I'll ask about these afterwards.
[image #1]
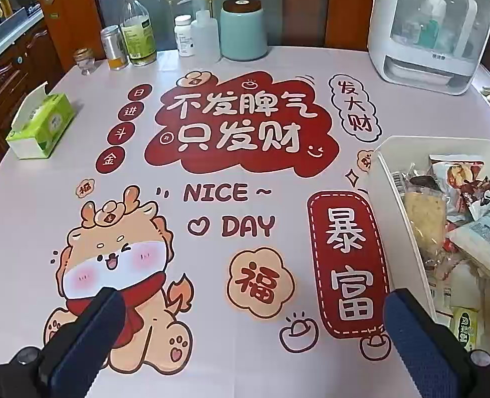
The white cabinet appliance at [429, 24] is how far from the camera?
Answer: From where the picture was taken, the white cabinet appliance at [429, 24] is about 48.7 centimetres away.
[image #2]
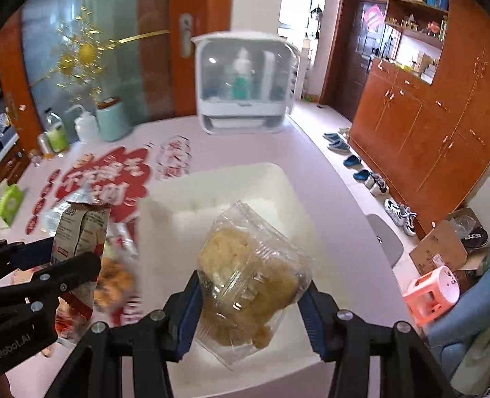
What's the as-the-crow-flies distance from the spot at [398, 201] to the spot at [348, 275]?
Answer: Measured in 3D, the distance from the spot at [398, 201] to the spot at [348, 275] is 161.2 centimetres.
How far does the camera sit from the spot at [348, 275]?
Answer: The spot at [348, 275] lies at roughly 31.5 centimetres from the camera.
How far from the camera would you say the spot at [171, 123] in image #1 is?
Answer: The spot at [171, 123] in image #1 sits 53.8 centimetres from the camera.
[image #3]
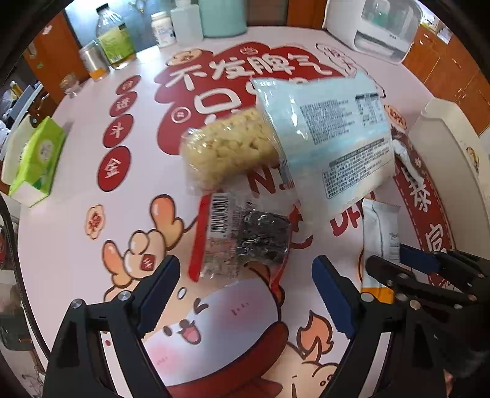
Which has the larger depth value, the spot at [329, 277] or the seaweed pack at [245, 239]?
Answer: Between the spot at [329, 277] and the seaweed pack at [245, 239], the more distant from the lens is the seaweed pack at [245, 239].
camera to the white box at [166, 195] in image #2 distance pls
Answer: The range from the camera to the white box at [166, 195] in image #2 is 34.8 centimetres.
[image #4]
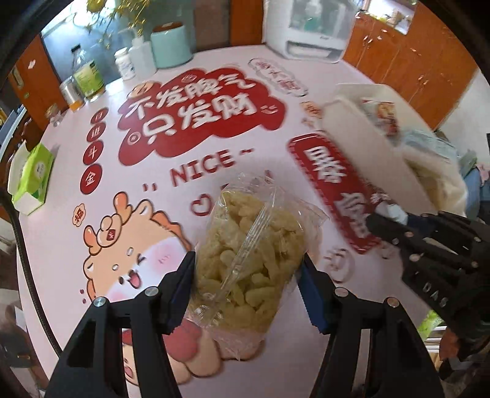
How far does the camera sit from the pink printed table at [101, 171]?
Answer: The estimated depth of the pink printed table at [101, 171] from the camera is 24.9 centimetres.
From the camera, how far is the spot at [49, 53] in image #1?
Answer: The camera sees the spot at [49, 53] in image #1 at a depth of 144.4 centimetres.
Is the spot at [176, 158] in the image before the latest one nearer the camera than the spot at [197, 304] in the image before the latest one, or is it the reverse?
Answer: Of the spot at [176, 158] in the image before the latest one and the spot at [197, 304] in the image before the latest one, the one in front from the camera's view is the spot at [197, 304] in the image before the latest one.
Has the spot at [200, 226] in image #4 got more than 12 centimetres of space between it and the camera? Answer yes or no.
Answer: Yes.
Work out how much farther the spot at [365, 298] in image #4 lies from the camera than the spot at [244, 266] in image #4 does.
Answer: The camera's distance to the spot at [365, 298] in image #4 is greater than its distance to the spot at [244, 266] in image #4 by 10.2 centimetres.
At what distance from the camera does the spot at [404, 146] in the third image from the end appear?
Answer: The spot at [404, 146] in the third image from the end sits 131.3 centimetres from the camera.
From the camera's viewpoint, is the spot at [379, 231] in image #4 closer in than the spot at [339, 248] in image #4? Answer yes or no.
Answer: Yes.
